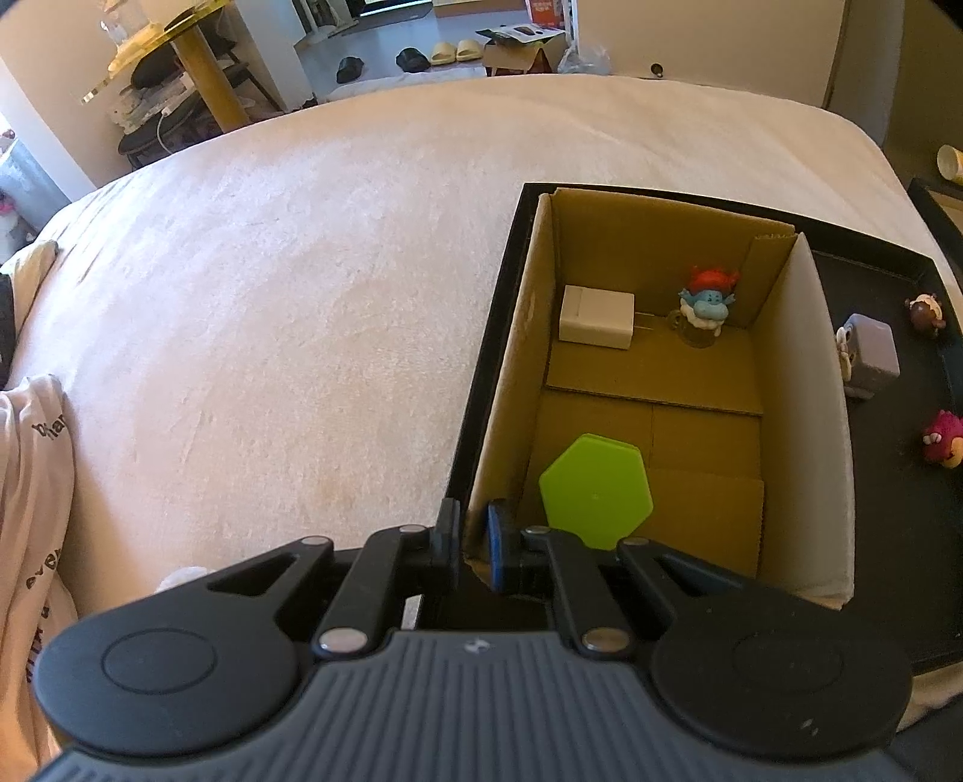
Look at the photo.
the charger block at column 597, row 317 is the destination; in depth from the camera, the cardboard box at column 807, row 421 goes farther
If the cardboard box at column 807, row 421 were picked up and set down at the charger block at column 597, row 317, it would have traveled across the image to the left.
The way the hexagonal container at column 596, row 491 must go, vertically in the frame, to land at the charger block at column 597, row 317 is up.
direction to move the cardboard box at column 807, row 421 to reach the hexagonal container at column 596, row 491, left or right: left
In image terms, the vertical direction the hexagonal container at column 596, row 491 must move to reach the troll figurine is up.
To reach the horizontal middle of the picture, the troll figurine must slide left.
